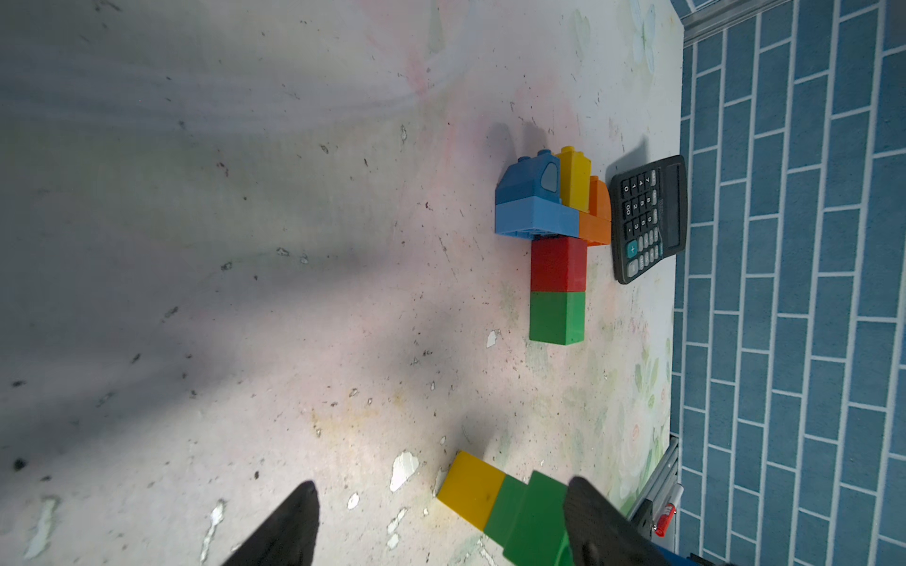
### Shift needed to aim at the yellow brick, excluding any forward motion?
The offset is 17 mm right and 91 mm down.

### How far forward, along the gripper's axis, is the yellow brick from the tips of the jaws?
Approximately 61 mm.

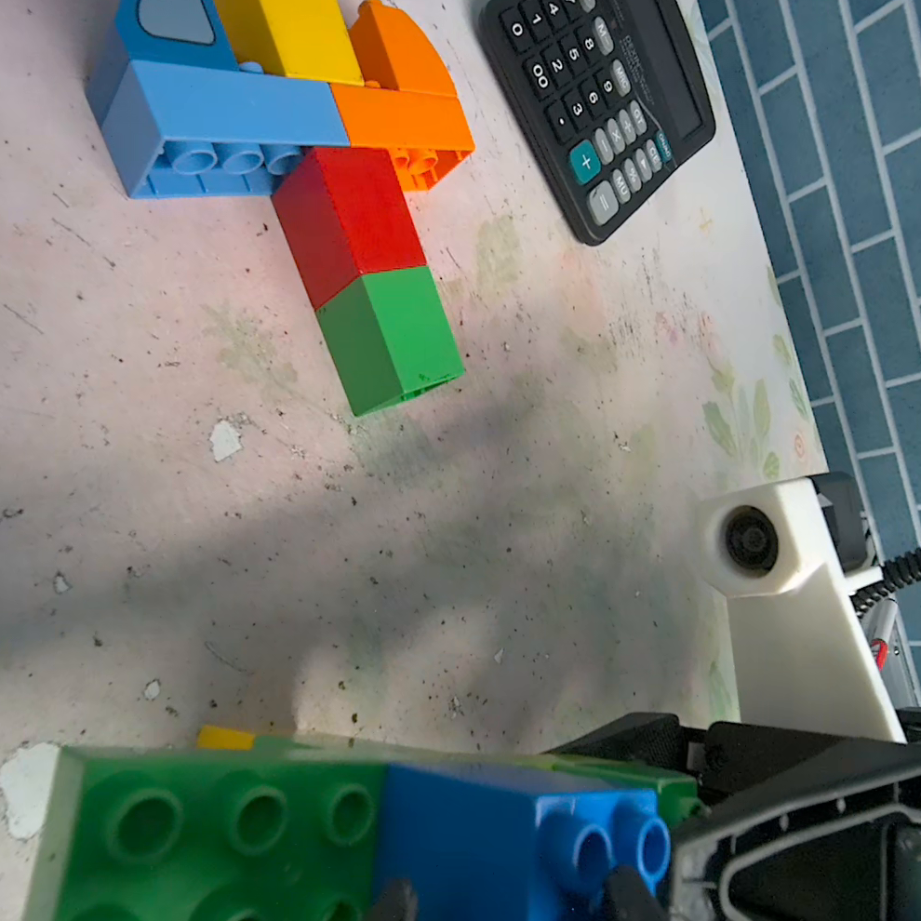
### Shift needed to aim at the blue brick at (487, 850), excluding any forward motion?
The offset is 3 mm left and 5 mm up.

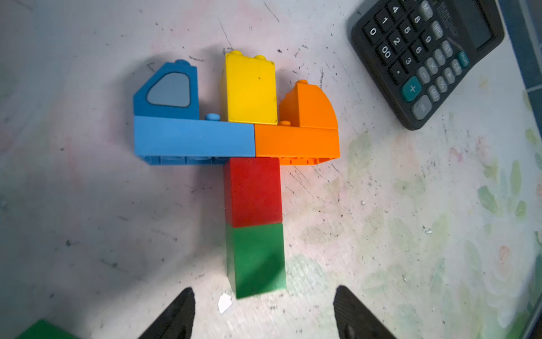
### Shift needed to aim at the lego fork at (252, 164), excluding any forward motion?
The offset is 7 mm left and 46 mm up.

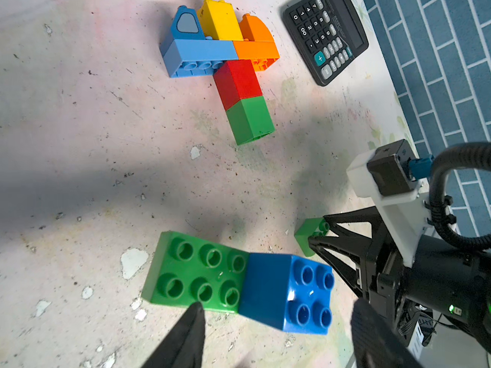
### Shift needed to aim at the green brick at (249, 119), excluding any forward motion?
The offset is 30 mm left and 5 mm up.

